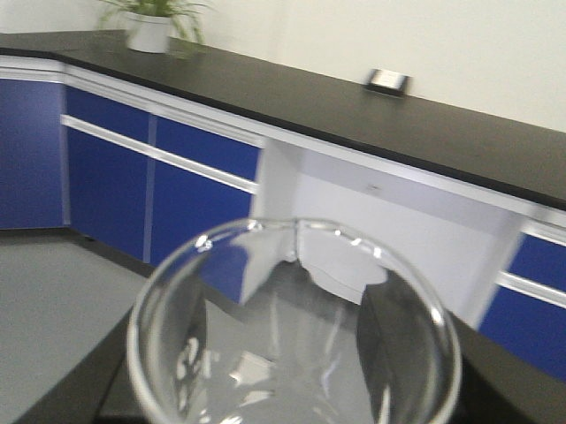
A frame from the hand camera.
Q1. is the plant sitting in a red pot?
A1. no, the plant's pot is white.

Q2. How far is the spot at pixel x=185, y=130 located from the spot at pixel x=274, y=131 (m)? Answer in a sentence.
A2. The Euclidean distance from the spot at pixel x=185, y=130 to the spot at pixel x=274, y=131 measures 0.32 m.

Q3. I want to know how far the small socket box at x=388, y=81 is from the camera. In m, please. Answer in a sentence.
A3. From where the picture was taken, the small socket box at x=388, y=81 is about 1.65 m away.

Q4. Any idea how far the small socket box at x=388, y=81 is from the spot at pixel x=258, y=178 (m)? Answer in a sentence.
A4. The distance of the small socket box at x=388, y=81 from the spot at pixel x=258, y=178 is about 0.71 m.

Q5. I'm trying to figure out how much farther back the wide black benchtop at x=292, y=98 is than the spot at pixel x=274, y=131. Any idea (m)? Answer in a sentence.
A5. The depth offset of the wide black benchtop at x=292, y=98 relative to the spot at pixel x=274, y=131 is 0.19 m.

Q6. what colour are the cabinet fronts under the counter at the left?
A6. they're dark blue.

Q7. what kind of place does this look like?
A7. a room with a long bench, maybe a lab

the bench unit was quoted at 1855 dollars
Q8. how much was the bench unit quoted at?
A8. 1855 dollars

